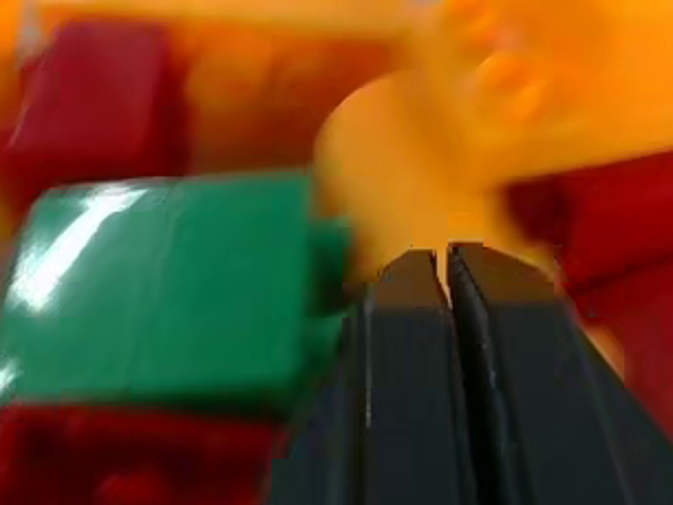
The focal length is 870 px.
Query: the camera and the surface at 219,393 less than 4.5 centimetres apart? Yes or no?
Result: no
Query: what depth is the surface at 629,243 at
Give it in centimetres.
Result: Estimated at 12.3 centimetres.
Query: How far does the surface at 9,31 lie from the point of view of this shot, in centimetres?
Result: That's 14.6 centimetres.
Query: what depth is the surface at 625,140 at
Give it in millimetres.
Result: The depth is 115 millimetres.
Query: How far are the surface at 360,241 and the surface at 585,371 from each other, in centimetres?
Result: I'd say 5.2 centimetres.
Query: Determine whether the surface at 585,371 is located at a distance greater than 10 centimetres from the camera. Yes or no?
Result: no
